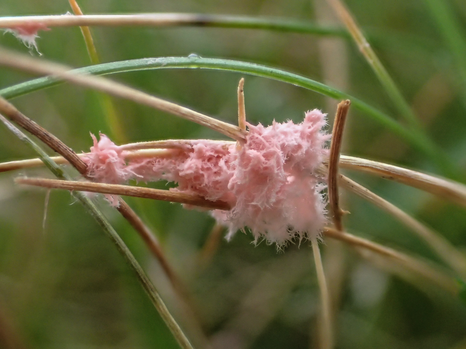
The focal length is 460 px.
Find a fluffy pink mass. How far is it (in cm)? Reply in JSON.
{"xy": [241, 176], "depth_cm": 3.1}
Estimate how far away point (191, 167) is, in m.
0.032
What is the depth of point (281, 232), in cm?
3.3
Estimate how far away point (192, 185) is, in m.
0.033
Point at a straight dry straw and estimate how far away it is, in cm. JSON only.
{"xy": [126, 192], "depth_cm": 3.2}
